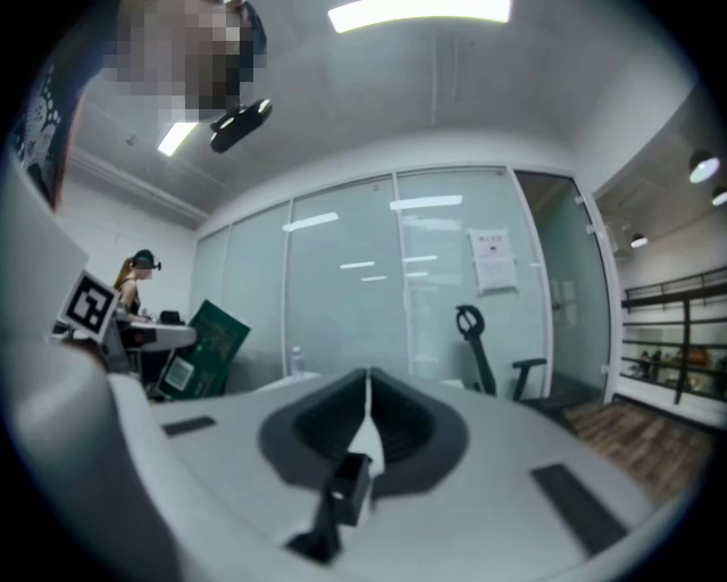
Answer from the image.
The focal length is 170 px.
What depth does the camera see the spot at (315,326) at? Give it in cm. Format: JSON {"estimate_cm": 137}
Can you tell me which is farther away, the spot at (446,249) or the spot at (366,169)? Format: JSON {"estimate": "spot at (366,169)"}
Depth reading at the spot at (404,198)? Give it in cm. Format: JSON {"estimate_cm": 134}
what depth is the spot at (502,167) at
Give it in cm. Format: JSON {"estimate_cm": 114}
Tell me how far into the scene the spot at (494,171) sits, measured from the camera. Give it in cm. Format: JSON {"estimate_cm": 117}
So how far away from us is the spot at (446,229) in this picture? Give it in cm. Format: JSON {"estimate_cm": 121}
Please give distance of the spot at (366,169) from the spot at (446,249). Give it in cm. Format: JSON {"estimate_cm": 112}
